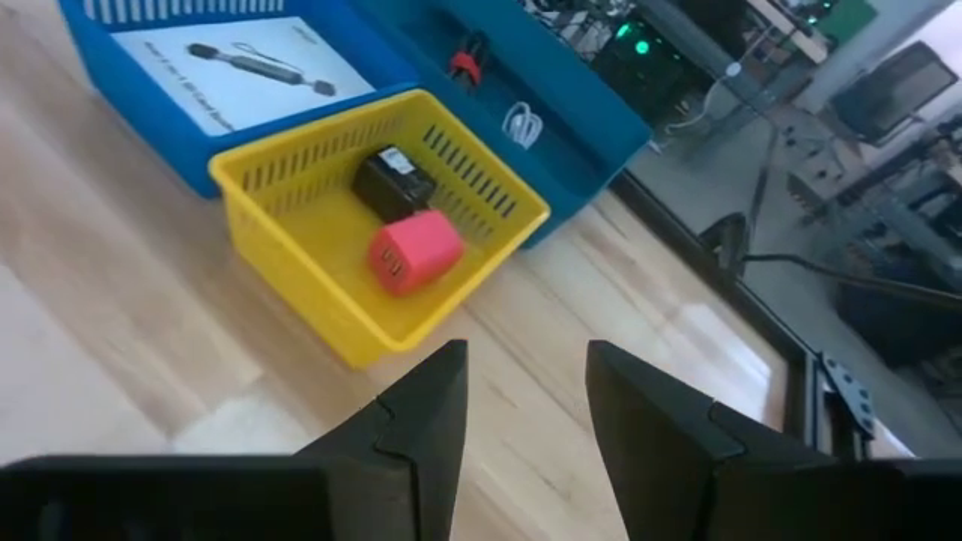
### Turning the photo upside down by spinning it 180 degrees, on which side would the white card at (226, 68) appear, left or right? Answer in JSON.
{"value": "right"}

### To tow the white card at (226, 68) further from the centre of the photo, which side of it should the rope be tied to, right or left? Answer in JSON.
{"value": "left"}

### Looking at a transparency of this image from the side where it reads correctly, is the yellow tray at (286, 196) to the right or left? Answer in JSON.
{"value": "left"}

